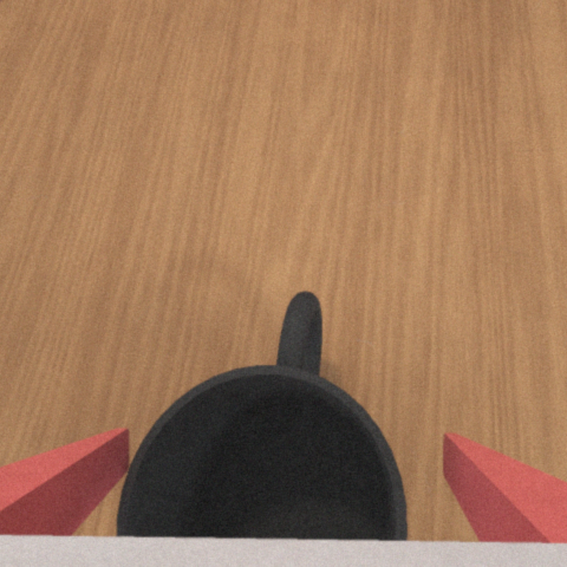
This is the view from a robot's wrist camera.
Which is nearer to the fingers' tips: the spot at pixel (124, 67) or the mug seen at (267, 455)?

The mug seen at (267, 455)

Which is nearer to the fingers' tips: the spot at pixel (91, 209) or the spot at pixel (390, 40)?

The spot at pixel (91, 209)

